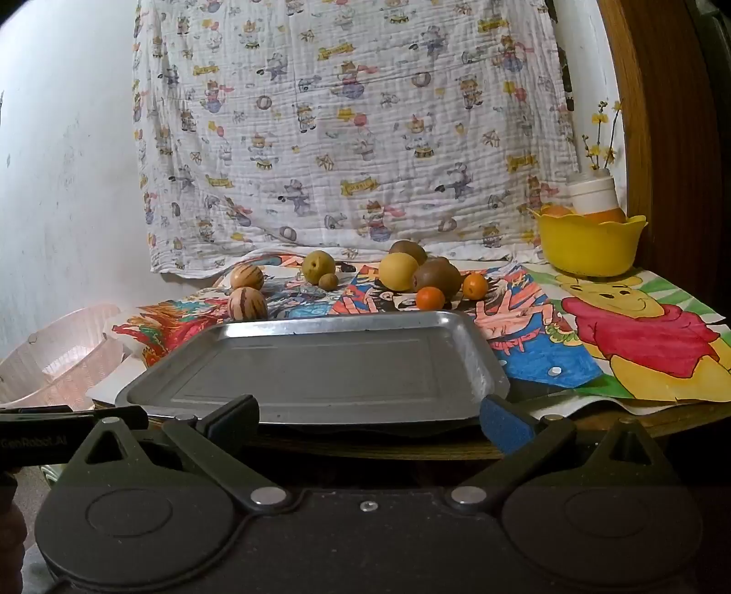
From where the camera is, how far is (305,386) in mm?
269

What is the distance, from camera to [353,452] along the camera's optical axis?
0.202 m

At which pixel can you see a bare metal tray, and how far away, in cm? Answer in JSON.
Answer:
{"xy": [320, 365], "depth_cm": 30.0}

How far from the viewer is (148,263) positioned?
79.4cm

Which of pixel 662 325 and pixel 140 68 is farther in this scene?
pixel 140 68

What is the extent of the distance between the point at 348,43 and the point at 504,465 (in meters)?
0.718

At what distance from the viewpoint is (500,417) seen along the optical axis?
107mm

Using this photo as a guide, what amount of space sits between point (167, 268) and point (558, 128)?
944 millimetres

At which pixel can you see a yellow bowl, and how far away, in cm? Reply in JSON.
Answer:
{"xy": [589, 249], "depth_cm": 42.9}

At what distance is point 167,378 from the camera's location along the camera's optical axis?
28.4 cm

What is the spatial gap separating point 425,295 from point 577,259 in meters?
0.269

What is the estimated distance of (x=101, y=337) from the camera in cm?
87.6

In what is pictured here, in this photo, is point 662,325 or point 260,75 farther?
point 260,75

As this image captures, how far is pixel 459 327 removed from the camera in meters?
0.327

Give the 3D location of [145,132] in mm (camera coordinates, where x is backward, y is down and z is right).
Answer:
(-646, -469, -578)

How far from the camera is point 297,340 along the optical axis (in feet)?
1.182

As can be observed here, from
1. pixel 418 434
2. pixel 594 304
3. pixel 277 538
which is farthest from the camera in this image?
pixel 594 304

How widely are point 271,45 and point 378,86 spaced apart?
0.261 meters

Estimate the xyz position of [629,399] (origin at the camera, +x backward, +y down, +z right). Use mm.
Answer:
(-186, 60, 185)

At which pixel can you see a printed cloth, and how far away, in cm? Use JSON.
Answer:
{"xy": [347, 132], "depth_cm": 57.6}

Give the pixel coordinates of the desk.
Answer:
(648, 421)

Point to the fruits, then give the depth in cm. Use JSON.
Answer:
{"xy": [397, 272], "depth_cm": 46.6}
